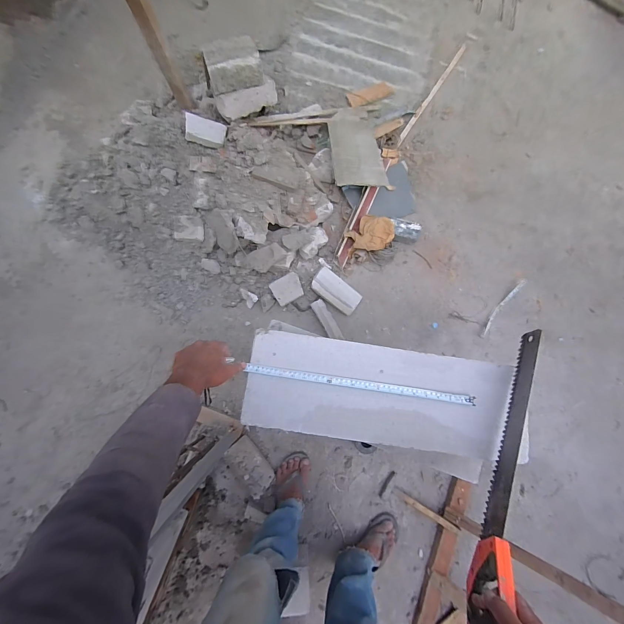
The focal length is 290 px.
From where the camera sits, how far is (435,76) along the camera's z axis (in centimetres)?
130.0

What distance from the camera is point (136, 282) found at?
43.62 inches

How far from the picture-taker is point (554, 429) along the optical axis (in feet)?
3.481

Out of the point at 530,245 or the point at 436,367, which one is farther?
the point at 530,245

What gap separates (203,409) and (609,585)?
1.565 metres

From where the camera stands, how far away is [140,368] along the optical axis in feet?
3.569

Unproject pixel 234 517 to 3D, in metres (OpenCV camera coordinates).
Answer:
(-0.275, 0.731, 1.020)

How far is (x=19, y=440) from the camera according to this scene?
104.6 cm

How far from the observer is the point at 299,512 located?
941mm

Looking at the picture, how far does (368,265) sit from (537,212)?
77.9 cm

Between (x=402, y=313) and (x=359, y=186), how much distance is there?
1.786 ft

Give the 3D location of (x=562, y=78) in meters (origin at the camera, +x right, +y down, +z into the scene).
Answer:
(1.156, -1.079, 1.327)

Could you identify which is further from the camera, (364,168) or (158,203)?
(364,168)

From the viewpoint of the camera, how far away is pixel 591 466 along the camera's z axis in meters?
1.066

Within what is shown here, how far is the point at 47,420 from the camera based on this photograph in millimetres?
1056

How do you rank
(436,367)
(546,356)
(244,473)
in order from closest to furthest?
(436,367), (244,473), (546,356)

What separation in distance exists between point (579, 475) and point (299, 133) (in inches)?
67.17

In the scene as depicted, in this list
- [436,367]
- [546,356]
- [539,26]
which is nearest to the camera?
[436,367]

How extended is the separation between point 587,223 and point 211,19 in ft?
6.347

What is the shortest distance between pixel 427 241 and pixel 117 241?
1237mm

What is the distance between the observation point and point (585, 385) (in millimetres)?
1103

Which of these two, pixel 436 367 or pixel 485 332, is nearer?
pixel 436 367

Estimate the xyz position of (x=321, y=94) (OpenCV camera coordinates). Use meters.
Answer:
(0.041, -0.978, 1.291)
